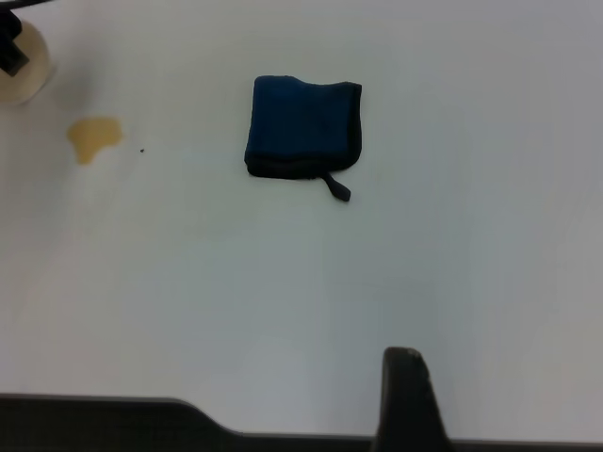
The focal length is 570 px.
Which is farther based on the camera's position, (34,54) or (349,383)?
(34,54)

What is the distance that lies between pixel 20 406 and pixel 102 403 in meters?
0.064

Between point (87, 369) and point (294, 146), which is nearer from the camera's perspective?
point (87, 369)

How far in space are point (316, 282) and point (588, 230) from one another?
0.821ft

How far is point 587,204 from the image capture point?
533 millimetres

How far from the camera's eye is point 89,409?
1.485ft

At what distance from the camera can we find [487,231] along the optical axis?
0.522m

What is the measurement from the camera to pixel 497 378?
458mm

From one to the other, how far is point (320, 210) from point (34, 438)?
301mm

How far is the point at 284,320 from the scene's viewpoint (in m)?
0.485

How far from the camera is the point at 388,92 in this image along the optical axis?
603 mm

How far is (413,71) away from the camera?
2.025 feet

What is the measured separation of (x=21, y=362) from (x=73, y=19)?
1.318 ft

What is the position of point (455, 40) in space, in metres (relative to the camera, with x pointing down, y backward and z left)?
(-0.210, -0.637, -0.175)

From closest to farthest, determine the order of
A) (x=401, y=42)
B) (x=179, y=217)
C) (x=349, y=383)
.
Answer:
(x=349, y=383), (x=179, y=217), (x=401, y=42)

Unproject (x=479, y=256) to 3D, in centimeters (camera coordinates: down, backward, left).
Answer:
(2.3, -51.0, -16.2)

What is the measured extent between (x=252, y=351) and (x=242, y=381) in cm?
2.6

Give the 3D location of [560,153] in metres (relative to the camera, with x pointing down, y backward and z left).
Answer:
(-0.076, -0.562, -0.256)

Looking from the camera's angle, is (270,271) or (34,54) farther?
(34,54)

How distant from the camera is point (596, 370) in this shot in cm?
46.0

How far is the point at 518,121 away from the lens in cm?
58.1

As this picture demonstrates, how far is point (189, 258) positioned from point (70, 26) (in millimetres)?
336

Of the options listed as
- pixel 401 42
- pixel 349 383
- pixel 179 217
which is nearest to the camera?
pixel 349 383
